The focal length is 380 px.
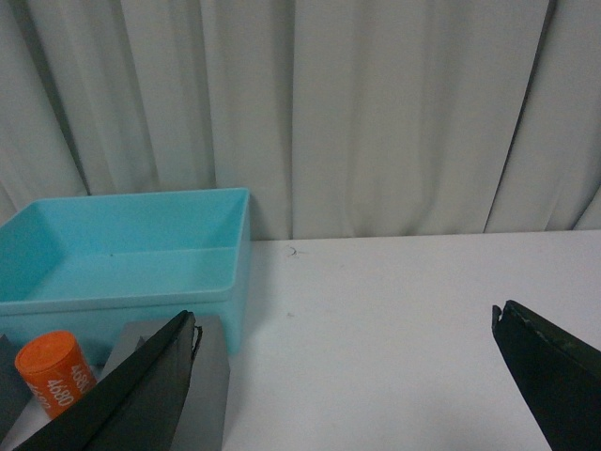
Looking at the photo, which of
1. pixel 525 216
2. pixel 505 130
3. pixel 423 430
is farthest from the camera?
pixel 525 216

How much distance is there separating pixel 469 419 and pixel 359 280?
0.221 meters

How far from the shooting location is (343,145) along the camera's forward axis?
520 millimetres

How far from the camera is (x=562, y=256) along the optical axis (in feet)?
1.843

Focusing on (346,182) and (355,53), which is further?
(346,182)

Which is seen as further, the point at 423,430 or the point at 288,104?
the point at 288,104

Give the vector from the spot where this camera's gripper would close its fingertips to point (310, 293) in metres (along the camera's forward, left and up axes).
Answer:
(0.403, -0.004, -0.063)

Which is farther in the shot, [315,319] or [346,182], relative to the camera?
[346,182]

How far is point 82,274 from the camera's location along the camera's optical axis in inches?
21.54

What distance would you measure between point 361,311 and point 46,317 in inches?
13.47

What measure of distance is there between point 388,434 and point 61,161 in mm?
546

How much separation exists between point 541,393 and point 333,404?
0.311 m

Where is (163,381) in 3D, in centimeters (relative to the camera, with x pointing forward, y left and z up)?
(8.1, 3.0, -3.3)

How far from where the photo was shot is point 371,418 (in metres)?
0.351

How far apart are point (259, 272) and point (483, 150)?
0.364 m

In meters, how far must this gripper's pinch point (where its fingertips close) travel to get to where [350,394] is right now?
0.310

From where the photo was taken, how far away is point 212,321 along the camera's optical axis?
356 millimetres

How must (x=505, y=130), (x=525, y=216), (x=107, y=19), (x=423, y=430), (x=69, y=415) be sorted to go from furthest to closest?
(x=525, y=216), (x=505, y=130), (x=107, y=19), (x=423, y=430), (x=69, y=415)

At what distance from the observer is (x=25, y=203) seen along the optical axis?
1.858 ft

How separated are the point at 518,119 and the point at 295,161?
313 millimetres

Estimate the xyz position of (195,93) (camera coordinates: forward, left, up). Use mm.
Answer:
(488, 138, 179)

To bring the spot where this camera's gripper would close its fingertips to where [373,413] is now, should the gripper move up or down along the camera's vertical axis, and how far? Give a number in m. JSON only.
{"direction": "down", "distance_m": 0.153}

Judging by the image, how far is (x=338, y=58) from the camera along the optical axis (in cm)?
45.6

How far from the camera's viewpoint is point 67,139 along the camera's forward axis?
0.537m

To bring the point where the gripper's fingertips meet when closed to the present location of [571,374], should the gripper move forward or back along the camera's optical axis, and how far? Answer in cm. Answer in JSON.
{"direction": "back", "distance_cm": 2.5}

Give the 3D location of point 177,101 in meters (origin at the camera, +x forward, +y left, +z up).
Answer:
(0.485, 0.162, 0.167)

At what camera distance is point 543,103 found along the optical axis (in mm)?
485
